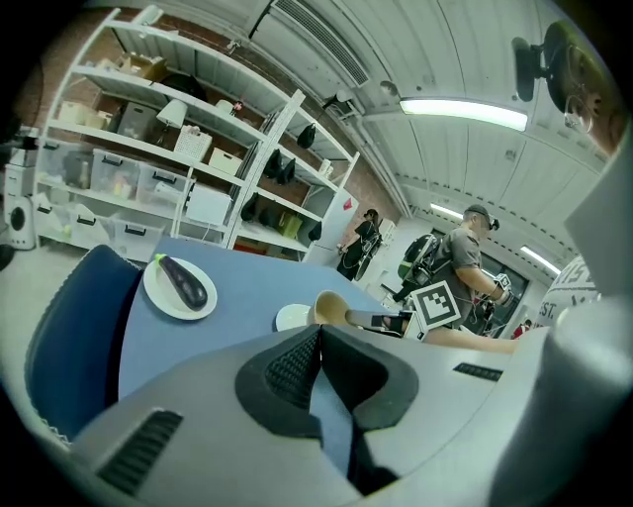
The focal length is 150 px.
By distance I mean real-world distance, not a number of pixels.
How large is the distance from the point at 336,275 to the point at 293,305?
1.496 ft

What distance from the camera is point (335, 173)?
7.815 feet

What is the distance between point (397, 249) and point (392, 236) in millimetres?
647

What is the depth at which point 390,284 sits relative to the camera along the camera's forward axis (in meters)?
4.509

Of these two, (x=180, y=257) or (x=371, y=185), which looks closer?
(x=180, y=257)

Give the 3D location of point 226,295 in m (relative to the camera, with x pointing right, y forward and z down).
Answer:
(-0.186, 0.273, 0.091)

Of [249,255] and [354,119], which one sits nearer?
[249,255]

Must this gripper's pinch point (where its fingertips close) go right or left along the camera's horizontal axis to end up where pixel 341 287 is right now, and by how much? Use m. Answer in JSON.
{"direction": "right", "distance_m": 0.099}

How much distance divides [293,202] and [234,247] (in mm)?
1026

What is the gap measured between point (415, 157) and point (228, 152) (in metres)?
2.979

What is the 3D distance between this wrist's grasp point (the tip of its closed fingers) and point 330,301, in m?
0.151

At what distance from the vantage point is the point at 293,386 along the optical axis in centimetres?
6.9

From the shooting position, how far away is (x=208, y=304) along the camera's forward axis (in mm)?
213

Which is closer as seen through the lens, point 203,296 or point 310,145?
point 203,296

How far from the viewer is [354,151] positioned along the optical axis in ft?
7.740

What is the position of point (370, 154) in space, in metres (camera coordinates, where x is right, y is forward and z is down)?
(0.921, 2.243, -1.666)

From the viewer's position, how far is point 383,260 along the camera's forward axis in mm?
4243

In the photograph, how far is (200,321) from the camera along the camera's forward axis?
0.617 feet

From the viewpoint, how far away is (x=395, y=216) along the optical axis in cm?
443.0

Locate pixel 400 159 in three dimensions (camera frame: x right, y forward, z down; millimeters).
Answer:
(1687, 2536, -1861)

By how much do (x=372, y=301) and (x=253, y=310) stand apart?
540 mm

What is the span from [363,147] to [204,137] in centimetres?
224.9

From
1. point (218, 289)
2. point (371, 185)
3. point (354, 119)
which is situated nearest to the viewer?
point (218, 289)

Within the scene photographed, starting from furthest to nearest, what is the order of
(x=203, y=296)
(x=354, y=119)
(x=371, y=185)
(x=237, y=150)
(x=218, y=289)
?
(x=371, y=185) > (x=354, y=119) > (x=237, y=150) > (x=218, y=289) > (x=203, y=296)

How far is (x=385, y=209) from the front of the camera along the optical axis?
3.876 metres

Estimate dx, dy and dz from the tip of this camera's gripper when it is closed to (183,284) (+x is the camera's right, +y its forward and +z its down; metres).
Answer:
(-0.217, 0.076, -0.001)

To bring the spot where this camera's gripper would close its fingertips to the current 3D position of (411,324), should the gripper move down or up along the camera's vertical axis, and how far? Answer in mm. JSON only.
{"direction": "down", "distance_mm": 56}
